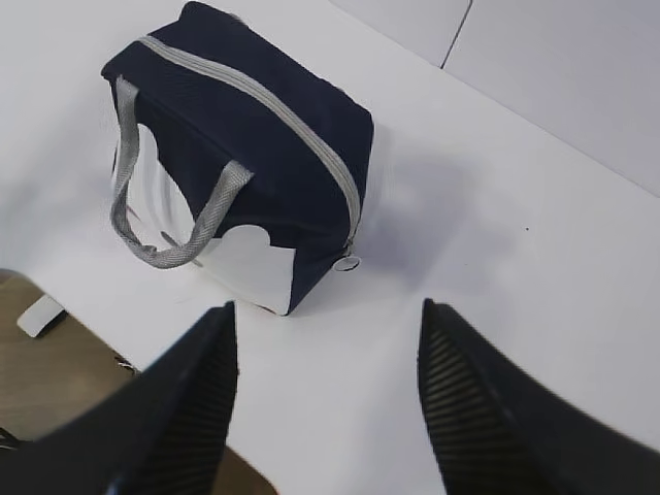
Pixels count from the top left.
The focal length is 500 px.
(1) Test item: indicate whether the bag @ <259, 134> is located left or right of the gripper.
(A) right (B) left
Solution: (B) left
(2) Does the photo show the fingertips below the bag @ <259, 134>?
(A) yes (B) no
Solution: (A) yes
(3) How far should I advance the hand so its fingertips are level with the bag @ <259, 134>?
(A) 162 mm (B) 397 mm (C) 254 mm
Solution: (C) 254 mm
